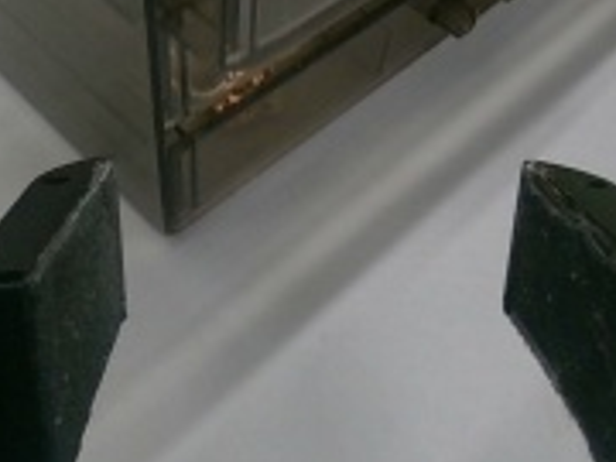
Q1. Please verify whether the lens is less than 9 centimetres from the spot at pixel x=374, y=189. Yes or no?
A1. No.

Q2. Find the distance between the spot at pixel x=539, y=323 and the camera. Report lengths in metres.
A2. Approximately 0.103 metres.

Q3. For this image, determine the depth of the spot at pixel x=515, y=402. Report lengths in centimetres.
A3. Approximately 17.8 centimetres.

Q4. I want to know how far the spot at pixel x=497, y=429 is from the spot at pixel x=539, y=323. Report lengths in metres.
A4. Approximately 0.078 metres.

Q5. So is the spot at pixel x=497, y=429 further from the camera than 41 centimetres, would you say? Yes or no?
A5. No.

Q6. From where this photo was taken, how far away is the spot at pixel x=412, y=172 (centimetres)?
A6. Approximately 21.1 centimetres.

